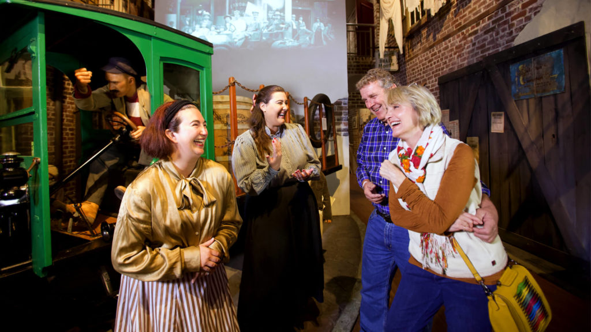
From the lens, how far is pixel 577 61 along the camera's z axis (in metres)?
3.22

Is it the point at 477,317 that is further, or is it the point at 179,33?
the point at 179,33

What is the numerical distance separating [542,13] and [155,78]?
15.7ft

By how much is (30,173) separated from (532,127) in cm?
552

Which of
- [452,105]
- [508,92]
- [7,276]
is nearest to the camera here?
[7,276]

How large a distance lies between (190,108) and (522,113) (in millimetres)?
4638

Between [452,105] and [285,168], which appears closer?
[285,168]

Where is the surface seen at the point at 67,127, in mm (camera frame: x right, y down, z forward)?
(-3759, -643, 4602)

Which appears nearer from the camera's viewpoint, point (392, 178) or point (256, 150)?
point (392, 178)

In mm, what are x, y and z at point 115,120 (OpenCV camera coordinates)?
(-1749, -441, 2711)

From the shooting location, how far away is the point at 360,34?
11.6 m

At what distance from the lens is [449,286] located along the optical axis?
1.27 meters

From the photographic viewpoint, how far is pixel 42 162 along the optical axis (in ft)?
6.32

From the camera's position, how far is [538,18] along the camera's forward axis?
12.1 feet

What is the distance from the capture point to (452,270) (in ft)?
4.00

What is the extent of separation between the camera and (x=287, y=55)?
584 cm

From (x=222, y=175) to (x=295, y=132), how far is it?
1.00 meters

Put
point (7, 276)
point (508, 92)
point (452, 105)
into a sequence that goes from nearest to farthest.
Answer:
point (7, 276) → point (508, 92) → point (452, 105)

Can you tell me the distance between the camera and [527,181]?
3986mm

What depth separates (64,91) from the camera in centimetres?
451

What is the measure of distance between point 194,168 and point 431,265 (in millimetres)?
1230

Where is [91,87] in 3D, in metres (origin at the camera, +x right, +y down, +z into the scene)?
(-2.38, -0.92, 3.25)

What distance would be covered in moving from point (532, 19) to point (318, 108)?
12.2 feet
